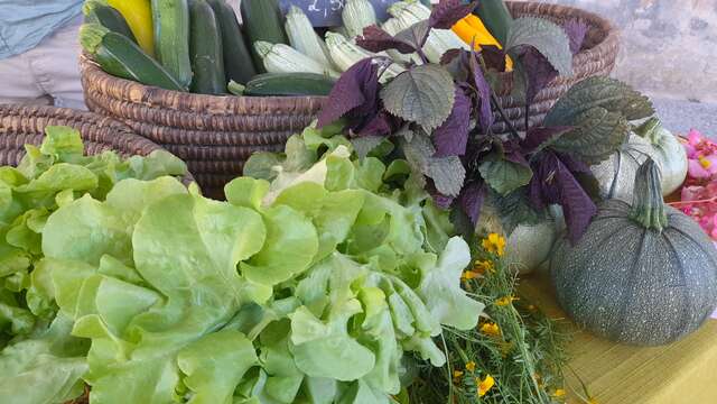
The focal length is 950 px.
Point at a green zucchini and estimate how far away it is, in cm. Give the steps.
Position in the image: (124, 57)
Opposite edges: (80, 30), (185, 90)
Size in the image = √((185 − 80)² + (90 − 30)²) = 121 px
Real size ≈ 13.4 cm
Distance = focal length × real size ÷ size in the image = 950 × 13.4 ÷ 121 = 105.2 cm
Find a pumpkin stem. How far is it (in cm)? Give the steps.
Position in the image: (649, 198)
Opposite edges: (646, 159), (651, 228)
Size in the image = √((651 − 646)² + (228 − 159)²) = 69 px
Real size ≈ 6.2 cm
Distance = focal length × real size ÷ size in the image = 950 × 6.2 ÷ 69 = 85.4 cm
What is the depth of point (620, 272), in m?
0.86
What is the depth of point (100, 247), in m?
0.69
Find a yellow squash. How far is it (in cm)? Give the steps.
Position in the image: (477, 35)
Opposite edges: (458, 21), (512, 63)
Size in the image = √((512 − 458)² + (63 − 21)²) = 68 px
Real size ≈ 8.5 cm
Distance = focal length × real size ÷ size in the image = 950 × 8.5 ÷ 68 = 118.8 cm
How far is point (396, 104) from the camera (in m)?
0.84
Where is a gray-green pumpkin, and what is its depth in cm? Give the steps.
Position in the image: (639, 269)
Opposite edges: (574, 319), (697, 225)
Size in the image = √((697 − 574)² + (319 − 225)²) = 155 px
Real size ≈ 14.1 cm
Distance = focal length × real size ÷ size in the image = 950 × 14.1 ÷ 155 = 86.4 cm
